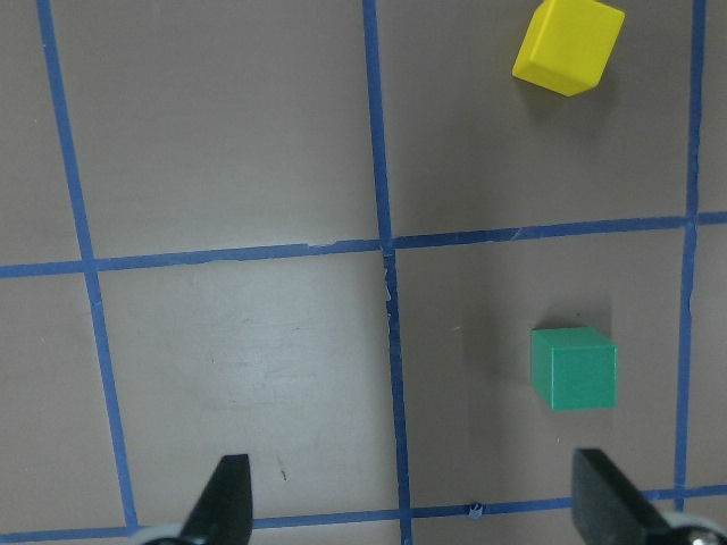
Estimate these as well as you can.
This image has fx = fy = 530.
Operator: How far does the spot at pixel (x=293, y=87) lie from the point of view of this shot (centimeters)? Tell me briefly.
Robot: From where the picture was taken, the spot at pixel (x=293, y=87) is about 39.8 centimeters away.
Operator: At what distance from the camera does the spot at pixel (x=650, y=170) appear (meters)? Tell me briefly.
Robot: The distance from the camera to the spot at pixel (x=650, y=170) is 0.409 meters.
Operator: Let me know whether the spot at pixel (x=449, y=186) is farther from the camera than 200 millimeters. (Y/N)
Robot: Y
